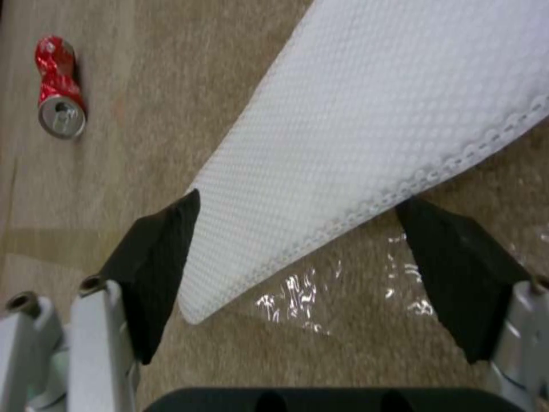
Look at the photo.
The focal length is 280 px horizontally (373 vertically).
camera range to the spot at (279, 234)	15 centimetres
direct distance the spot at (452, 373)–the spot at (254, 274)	10 centimetres
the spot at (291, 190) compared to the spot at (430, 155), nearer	The spot at (430, 155)
